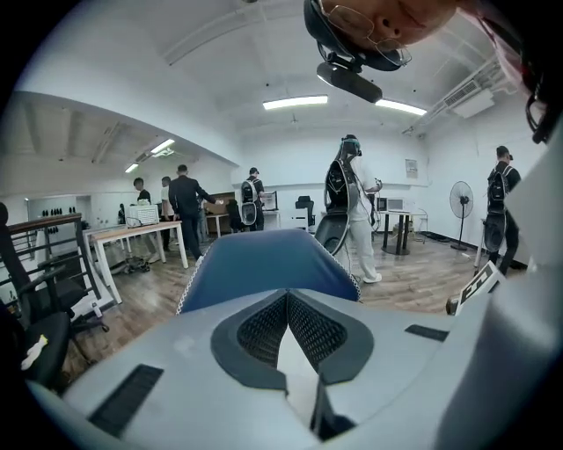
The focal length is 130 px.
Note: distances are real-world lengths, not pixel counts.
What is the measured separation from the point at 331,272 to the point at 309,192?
329.3cm

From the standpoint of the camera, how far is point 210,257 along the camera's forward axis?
0.838 feet

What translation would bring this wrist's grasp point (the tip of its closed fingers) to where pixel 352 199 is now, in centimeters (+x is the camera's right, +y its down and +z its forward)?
(51.2, -24.2, 82.4)

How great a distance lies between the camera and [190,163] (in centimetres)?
371.7

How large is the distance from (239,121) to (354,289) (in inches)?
156.85

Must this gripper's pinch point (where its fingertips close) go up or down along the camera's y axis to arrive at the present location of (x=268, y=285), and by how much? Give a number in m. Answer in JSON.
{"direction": "down", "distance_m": 0.077}

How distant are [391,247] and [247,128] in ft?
13.935

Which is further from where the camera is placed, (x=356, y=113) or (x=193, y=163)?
(x=193, y=163)

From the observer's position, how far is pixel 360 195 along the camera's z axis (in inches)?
39.20

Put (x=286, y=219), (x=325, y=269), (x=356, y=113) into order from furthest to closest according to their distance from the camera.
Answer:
1. (x=356, y=113)
2. (x=286, y=219)
3. (x=325, y=269)

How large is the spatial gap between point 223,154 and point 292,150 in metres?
1.721

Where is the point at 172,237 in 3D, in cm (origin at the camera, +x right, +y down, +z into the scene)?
(-355.8, 41.7, 354.4)

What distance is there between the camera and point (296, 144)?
3.138 meters

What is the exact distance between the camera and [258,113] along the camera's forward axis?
257.5 centimetres

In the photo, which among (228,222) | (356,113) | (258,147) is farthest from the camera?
(228,222)

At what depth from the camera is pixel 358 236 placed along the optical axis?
1.085m

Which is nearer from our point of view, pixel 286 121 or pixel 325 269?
pixel 325 269

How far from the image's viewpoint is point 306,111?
2.500 m

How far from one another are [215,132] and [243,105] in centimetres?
83.2

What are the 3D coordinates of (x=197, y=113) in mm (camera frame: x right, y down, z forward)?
(-1498, -1938, 1665)

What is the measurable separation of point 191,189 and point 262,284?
2.134 m

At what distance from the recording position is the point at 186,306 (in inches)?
7.76

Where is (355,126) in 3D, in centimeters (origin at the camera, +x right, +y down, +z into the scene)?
(187.9, -257.9, 274.2)

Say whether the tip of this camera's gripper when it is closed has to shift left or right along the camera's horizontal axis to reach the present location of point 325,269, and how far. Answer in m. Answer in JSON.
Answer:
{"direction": "right", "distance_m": 0.099}

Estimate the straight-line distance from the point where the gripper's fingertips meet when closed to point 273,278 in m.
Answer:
0.184

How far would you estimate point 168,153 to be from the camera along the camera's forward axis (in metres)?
2.743

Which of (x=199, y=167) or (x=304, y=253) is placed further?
(x=199, y=167)
